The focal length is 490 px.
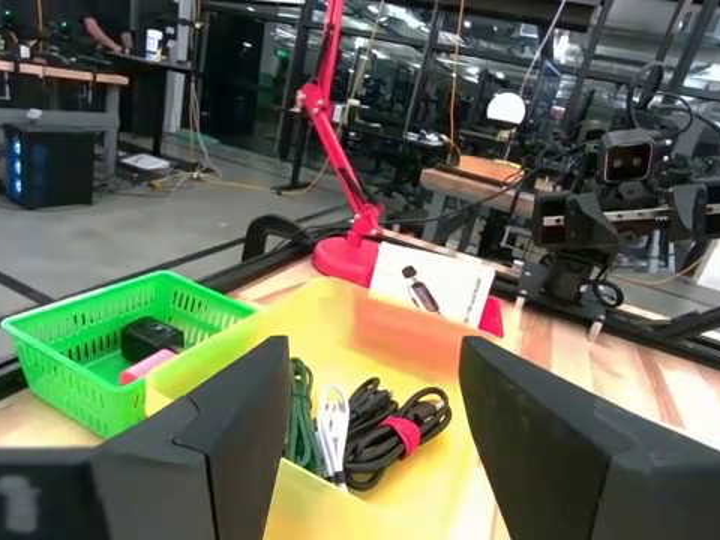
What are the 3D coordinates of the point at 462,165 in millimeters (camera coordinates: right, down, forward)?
(473, -484, 2290)

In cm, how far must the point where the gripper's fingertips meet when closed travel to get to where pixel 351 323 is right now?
38.5

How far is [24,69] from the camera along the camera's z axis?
2815 millimetres

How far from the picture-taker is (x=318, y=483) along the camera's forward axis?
0.227 meters

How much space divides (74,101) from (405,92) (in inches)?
107.56

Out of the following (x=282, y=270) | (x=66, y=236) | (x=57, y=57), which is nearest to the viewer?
(x=282, y=270)

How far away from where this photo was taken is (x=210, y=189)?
14.459ft

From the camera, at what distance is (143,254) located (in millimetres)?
2734

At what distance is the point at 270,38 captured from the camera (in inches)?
193.73

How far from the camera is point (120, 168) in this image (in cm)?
399.6

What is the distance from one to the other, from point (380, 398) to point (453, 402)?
102 millimetres

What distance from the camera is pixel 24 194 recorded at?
2941 millimetres

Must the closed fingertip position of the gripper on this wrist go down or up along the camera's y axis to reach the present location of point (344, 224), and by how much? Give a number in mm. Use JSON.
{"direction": "up", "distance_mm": 98}

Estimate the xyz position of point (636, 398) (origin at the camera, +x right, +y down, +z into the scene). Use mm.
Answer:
(301, 140, 541)

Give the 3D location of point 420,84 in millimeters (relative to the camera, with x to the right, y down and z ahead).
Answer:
(534, -1647, 4366)

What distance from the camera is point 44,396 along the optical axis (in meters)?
0.316

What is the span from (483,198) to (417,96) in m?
2.639

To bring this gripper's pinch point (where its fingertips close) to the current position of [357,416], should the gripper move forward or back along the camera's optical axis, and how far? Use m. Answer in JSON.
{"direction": "forward", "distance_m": 0.245}

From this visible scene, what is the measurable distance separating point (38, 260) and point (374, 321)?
2494 millimetres

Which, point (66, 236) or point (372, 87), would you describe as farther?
point (372, 87)

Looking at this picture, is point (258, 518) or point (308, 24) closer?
point (258, 518)

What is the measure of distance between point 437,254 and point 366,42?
4438 millimetres

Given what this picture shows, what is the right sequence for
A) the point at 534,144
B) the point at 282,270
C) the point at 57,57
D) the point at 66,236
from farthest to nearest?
the point at 57,57 > the point at 66,236 > the point at 534,144 > the point at 282,270

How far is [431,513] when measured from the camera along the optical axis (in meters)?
0.317

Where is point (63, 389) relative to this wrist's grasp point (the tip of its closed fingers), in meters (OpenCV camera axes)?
(-0.195, 0.057, 0.190)

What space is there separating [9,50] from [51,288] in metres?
1.790
